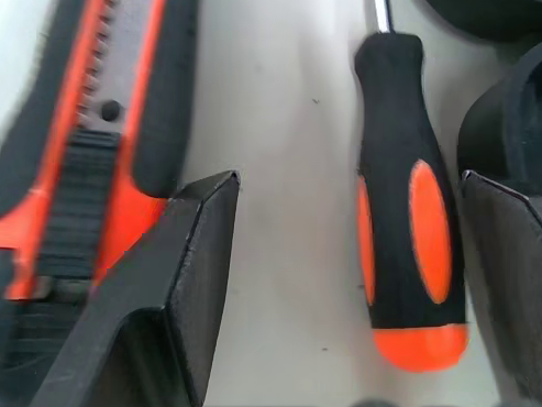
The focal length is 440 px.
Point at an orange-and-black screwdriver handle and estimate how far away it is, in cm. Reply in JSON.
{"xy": [407, 228], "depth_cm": 10.0}
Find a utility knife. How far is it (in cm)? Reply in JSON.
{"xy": [97, 86], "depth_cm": 9.9}
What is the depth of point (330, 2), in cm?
13.7
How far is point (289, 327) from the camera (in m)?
0.106
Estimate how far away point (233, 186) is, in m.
0.107
